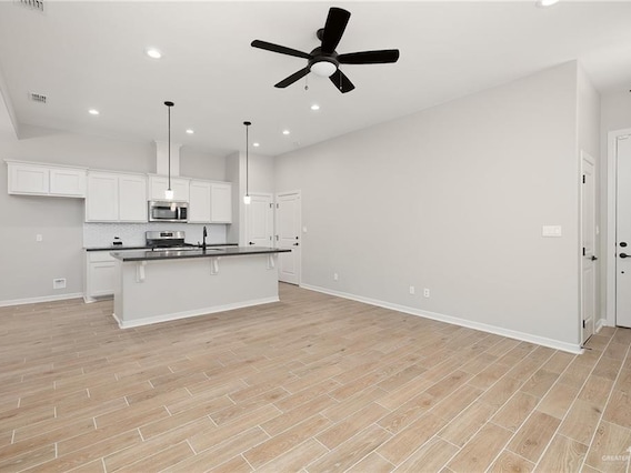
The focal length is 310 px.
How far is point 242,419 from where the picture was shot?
84.3 inches

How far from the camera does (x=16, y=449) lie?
5.89 feet

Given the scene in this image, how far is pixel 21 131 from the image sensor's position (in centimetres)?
520

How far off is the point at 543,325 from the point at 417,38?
337 centimetres

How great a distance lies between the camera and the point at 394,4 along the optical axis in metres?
2.50

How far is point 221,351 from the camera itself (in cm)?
330

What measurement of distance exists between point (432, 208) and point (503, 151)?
113 cm

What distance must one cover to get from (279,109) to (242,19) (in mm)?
2012

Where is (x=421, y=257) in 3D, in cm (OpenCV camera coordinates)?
(160, 31, 471)

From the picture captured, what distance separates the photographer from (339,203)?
237 inches

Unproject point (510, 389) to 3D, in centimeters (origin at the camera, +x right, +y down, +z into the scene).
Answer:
(161, 126, 259)

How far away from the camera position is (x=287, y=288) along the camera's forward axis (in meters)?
6.87

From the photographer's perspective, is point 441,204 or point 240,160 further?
point 240,160

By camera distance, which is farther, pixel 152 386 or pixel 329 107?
pixel 329 107

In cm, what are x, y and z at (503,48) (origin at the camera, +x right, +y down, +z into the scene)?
(187, -187, 310)

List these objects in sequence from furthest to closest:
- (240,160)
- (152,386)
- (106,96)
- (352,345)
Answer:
(240,160)
(106,96)
(352,345)
(152,386)

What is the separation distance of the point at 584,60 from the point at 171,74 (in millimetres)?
4543

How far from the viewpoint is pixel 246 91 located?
405 cm

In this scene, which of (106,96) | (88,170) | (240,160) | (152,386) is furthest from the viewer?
(240,160)

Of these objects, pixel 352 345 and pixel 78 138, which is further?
pixel 78 138

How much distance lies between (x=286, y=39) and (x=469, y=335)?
12.8ft

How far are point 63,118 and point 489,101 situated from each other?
640cm

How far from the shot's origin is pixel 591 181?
386 centimetres
